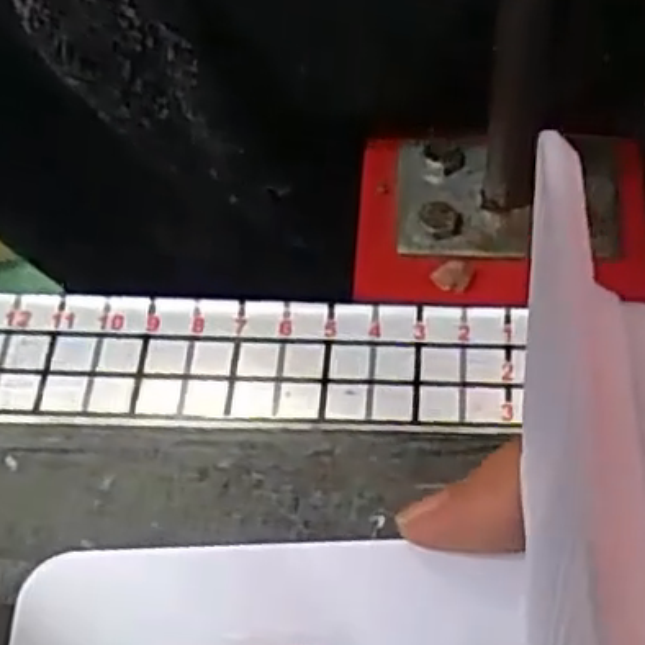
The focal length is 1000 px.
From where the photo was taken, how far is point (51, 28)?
0.252 metres

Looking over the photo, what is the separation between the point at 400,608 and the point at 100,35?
0.156 meters

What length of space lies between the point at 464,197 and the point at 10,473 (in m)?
0.133

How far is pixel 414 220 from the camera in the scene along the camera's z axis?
0.270m

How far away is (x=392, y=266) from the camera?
0.872 ft

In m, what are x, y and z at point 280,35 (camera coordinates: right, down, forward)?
(-0.012, -0.090, 0.331)

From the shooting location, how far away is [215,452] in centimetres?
21.5

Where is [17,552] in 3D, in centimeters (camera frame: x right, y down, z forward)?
(-6.0, 4.6, 20.7)

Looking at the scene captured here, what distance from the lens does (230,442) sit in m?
0.215

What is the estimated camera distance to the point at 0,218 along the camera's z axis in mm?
324

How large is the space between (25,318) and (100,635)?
0.080m

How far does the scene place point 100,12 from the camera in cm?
25.2

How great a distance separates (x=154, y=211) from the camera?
333 mm

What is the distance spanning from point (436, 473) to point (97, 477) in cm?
7.0

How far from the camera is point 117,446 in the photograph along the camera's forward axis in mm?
219

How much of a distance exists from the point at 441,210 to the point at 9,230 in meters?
0.140

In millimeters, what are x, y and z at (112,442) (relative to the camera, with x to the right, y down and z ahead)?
(-43, 26, 219)

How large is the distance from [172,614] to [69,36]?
141 millimetres
